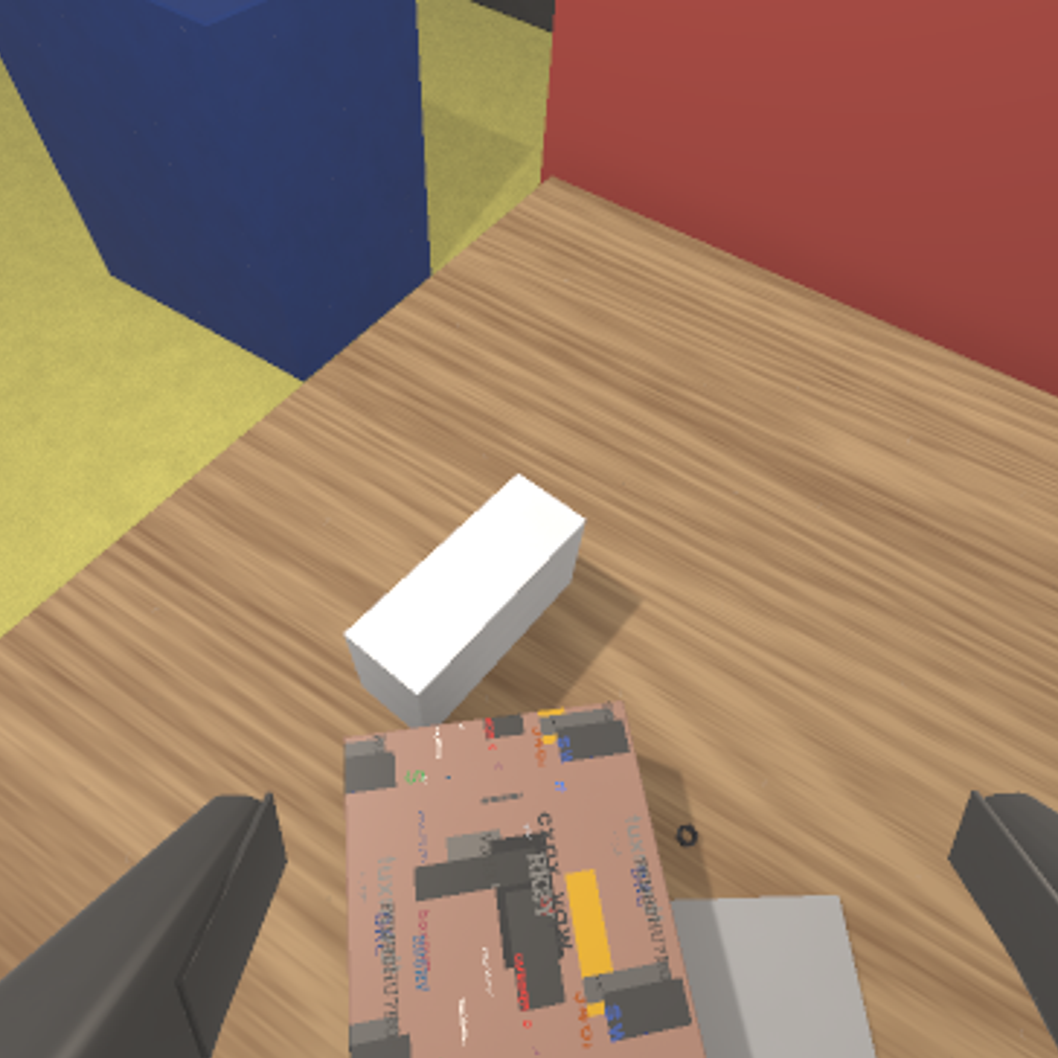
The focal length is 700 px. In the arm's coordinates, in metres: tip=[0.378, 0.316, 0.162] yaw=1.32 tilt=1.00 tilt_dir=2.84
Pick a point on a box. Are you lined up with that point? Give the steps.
Box: at (513, 925)
Going straight down, the gripper lands at: (520, 936)
Gap right in the picture ≈ -0.003 m
Gap up in the picture ≈ 0.003 m
Picture right, in the arm's axes = (cos(yaw), sin(yaw)) = (cos(1.32), sin(1.32)) = (0.248, 0.969)
Picture up, in the arm's axes = (-sin(yaw), cos(yaw)) = (-0.969, 0.248)
Move = gap right × picture right + gap up × picture up = -0.003 × (0.248, 0.969) + 0.003 × (-0.969, 0.248) = (-0.004, -0.002) m
Target = tip + move = (0.378, 0.316) + (-0.004, -0.002) = (0.374, 0.314) m
Length of the move = √((-0.004)² + (-0.002)²) = 0.004 m
Lined up (within 0.02 m)? 0.004 < 0.02, so yes
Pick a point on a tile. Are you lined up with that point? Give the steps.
Tile: at (780, 1007)
Going straight down, the gripper lands at: (520, 936)
Gap right in the picture ≈ 0.121 m
Gap up in the picture ≈ -0.025 m
Picture right, in the arm's axes = (cos(yaw), sin(yaw)) = (cos(1.32), sin(1.32)) = (0.248, 0.969)
Picture up, in the arm's axes = (-sin(yaw), cos(yaw)) = (-0.969, 0.248)
Move = gap right × picture right + gap up × picture up = 0.121 × (0.248, 0.969) + (-0.025) × (-0.969, 0.248) = (0.054, 0.111) m
Target = tip + move = (0.378, 0.316) + (0.054, 0.111) = (0.432, 0.427) m
Length of the move = √(0.054² + 0.111²) = 0.123 m
Lined up (within 0.02 m)? 0.123 ≥ 0.02, so no
